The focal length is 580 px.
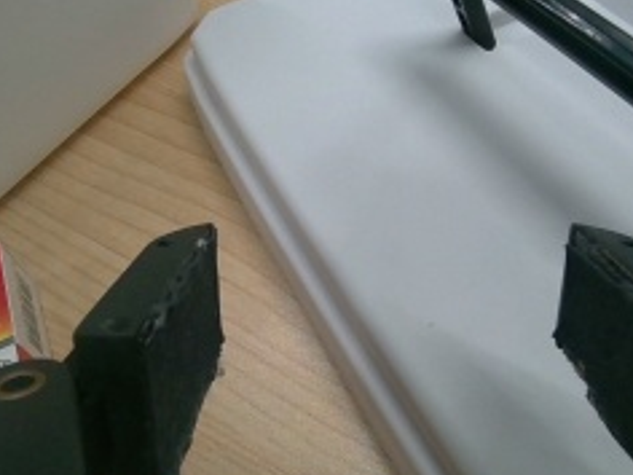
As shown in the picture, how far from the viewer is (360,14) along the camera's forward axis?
201 millimetres

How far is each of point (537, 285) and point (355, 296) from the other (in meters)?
0.042

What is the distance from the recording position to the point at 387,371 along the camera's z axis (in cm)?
13.1

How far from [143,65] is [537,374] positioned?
0.606ft

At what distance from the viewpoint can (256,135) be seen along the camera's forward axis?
0.173 meters

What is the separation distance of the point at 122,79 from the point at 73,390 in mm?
180

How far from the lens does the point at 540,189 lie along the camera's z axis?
0.149 metres

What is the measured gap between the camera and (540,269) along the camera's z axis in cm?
13.5

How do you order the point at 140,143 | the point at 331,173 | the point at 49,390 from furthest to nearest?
the point at 140,143 → the point at 331,173 → the point at 49,390

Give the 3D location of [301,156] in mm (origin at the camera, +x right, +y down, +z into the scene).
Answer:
(-4, -23, 165)

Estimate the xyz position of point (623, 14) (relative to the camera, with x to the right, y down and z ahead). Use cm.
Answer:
(10.6, -7.7, 19.5)

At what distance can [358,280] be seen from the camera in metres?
0.140

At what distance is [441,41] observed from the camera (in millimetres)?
188

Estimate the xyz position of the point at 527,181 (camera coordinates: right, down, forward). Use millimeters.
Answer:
(56, -15, 151)

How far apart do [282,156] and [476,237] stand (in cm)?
5.9

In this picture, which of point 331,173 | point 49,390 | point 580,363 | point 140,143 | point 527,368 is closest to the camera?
point 49,390

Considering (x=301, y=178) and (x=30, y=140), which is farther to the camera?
(x=30, y=140)

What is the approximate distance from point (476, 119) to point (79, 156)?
0.458 ft

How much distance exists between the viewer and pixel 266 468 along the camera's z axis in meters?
0.144

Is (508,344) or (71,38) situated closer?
(508,344)

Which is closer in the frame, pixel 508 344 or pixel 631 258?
pixel 631 258

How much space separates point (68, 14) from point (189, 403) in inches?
6.19

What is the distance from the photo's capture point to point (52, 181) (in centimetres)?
20.8
